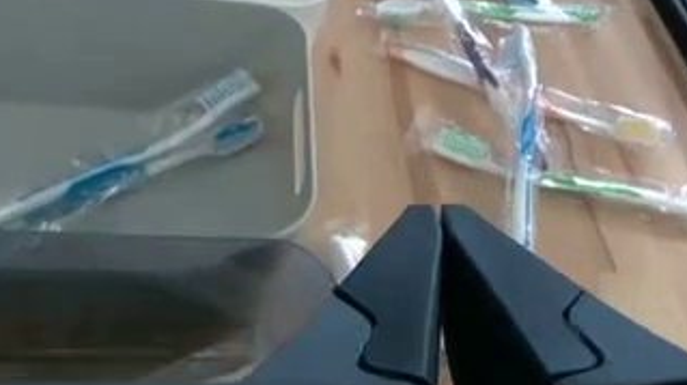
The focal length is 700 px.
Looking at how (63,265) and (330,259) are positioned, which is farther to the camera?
(330,259)

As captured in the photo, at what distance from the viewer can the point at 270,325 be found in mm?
296

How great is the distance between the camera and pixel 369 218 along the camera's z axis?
37.7 cm

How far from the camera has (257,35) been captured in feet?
1.156

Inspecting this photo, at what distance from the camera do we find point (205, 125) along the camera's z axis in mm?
357

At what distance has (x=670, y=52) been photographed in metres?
0.519

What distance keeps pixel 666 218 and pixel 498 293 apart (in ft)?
1.250

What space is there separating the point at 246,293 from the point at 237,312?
0.015 meters

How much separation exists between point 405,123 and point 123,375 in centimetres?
21.1

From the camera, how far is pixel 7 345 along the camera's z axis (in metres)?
0.300

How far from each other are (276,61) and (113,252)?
13.6 cm

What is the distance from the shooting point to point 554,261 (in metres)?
0.382

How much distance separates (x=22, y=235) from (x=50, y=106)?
139 millimetres

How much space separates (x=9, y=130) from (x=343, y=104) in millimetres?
181

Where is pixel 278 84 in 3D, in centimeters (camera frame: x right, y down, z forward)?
(-3.3, -5.6, 36.3)

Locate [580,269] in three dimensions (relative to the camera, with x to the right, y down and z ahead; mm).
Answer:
(129, 42, 381)

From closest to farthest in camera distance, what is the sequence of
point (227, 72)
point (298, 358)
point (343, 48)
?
1. point (298, 358)
2. point (227, 72)
3. point (343, 48)

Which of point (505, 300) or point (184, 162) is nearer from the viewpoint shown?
point (505, 300)

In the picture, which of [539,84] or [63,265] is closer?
[63,265]

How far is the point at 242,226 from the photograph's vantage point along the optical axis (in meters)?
0.351

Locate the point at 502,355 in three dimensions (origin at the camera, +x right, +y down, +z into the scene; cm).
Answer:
(1.7, 1.7, 7.7)

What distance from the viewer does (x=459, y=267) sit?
0.293ft

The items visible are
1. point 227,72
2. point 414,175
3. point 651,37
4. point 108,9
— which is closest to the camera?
point 108,9
